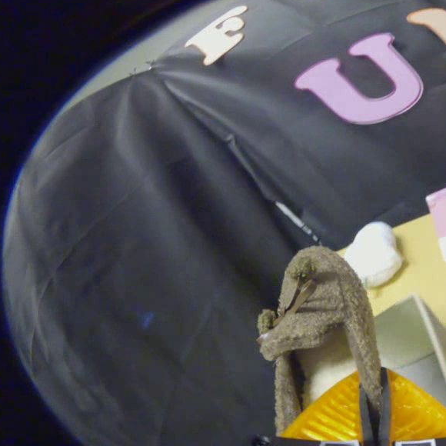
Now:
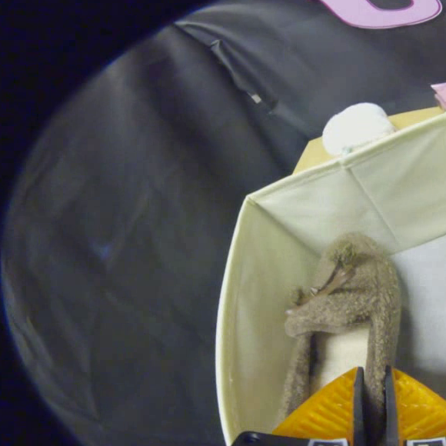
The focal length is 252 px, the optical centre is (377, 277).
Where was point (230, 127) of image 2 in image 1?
[266, 241]
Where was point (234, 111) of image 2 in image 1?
[267, 226]
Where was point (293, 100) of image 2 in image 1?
[315, 208]
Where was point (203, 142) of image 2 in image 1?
[245, 257]
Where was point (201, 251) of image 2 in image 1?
[256, 352]
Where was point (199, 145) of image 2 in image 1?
[243, 261]
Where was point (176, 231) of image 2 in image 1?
[235, 336]
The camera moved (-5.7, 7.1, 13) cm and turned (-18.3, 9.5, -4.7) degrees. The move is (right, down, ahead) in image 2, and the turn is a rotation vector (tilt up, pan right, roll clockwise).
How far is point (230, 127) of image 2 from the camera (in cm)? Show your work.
Match in image 1: (266, 241)
Lens distortion: too large to triangulate
Depth by eye ≈ 44.9 cm
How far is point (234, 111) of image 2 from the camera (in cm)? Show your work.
Match in image 1: (267, 226)
Lens distortion: too large to triangulate
Depth by eye ≈ 43.7 cm
